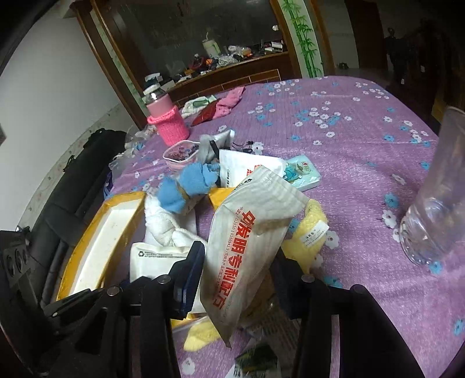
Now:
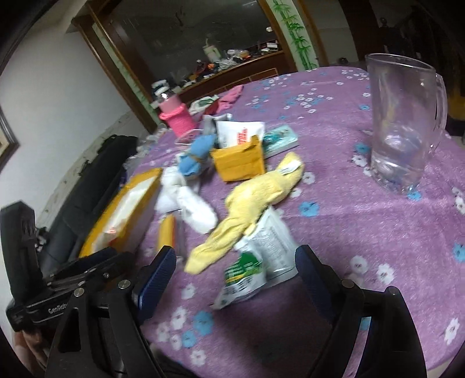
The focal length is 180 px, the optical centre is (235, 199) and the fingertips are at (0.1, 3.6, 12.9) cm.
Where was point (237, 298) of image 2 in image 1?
out of view
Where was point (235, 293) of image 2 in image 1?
out of view
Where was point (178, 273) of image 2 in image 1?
[176, 345]
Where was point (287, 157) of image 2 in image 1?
[310, 212]
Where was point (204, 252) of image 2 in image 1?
[203, 329]
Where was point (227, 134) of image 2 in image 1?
[232, 169]
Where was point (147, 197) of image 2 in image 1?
[130, 232]
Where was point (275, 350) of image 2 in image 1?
out of view
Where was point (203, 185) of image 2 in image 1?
[201, 219]
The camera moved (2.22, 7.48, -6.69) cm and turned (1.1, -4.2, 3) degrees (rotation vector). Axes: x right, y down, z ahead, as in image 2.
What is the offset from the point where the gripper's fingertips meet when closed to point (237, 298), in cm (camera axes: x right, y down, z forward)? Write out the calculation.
Match in image 1: out of view, so can't triangulate
Depth by eye ≈ 16.8 cm
Right of the camera ≈ 0.2 cm
Down from the camera ≈ 10.3 cm
From the fingertips = (right, down, depth) - fingertips = (0.2, 10.3, 16.8) - (0.1, 3.6, 12.9) = (0.1, 6.7, 3.9) cm
Between the fingers? no
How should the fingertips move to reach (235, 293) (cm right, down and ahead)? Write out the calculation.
Match in image 1: out of view, so can't triangulate
Depth by eye ≈ 17.1 cm
Right of the camera ≈ 0.0 cm
Down from the camera ≈ 9.9 cm
From the fingertips = (right, down, depth) - fingertips = (0.0, 9.9, 17.1) - (0.1, 3.6, 12.9) = (-0.1, 6.3, 4.2) cm
Between the fingers? no
